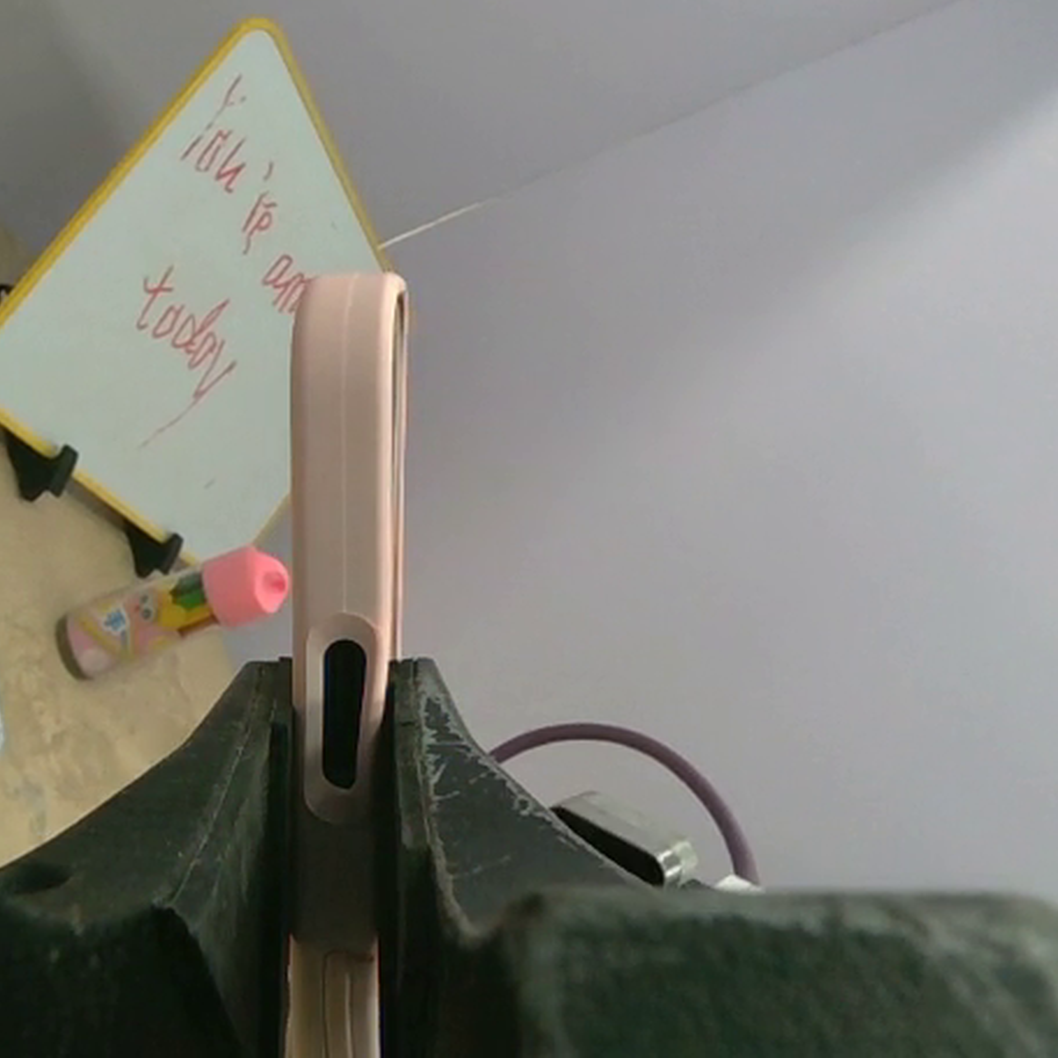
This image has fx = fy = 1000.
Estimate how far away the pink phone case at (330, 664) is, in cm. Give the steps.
Physical span ≈ 1.1 cm
Edge pixels: (292, 664), (387, 666)
Span in pixels = √((387 − 292)² + (666 − 664)²) = 95 px
Distance from the camera = focal length × physical span ÷ span in pixels = 1000 × 1.1 ÷ 95 = 11.6 cm
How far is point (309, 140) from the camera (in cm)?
64.5
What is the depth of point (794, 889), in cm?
3.3
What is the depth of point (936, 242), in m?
0.832
